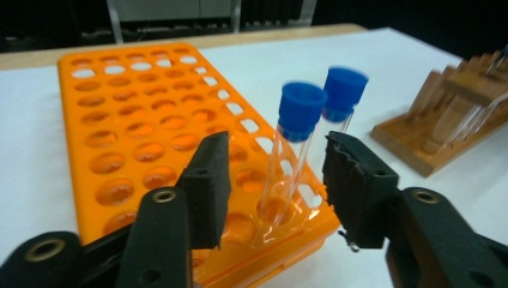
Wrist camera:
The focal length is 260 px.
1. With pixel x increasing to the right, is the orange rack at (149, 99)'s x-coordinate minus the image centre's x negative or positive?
negative
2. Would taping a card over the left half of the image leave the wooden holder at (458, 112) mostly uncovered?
yes
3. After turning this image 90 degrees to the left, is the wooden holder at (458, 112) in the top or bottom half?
top
